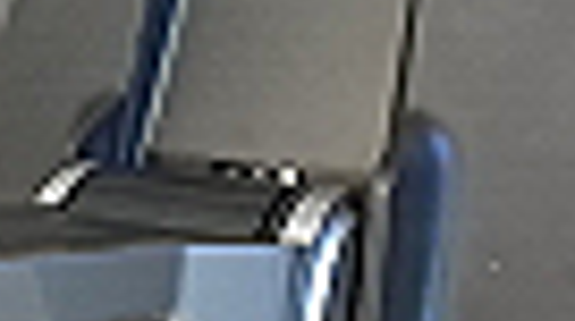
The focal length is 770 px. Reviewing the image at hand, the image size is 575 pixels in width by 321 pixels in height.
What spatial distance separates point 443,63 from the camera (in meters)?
0.434

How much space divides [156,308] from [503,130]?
0.742ft

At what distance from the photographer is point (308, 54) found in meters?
0.511

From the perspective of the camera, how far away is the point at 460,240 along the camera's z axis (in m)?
0.410

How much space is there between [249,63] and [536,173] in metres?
0.209

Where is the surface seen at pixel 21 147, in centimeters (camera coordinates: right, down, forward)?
(-19.4, -0.9, 54.6)

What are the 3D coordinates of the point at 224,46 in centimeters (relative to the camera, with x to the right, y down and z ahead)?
(-4.5, -8.1, 53.6)

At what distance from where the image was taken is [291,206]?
0.374 meters

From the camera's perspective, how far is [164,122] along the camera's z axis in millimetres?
537

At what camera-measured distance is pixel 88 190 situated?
416 millimetres

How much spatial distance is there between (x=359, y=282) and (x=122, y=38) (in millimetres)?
253

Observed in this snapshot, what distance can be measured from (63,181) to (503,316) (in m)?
0.248

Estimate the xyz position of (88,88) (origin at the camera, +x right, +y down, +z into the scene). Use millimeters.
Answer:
(-141, -51, 532)

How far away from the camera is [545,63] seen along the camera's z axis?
0.417 m

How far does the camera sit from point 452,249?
16.10 inches

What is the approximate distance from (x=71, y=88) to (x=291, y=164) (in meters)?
0.172

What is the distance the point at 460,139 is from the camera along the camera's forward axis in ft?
1.385

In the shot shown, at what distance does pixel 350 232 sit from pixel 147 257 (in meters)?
0.139
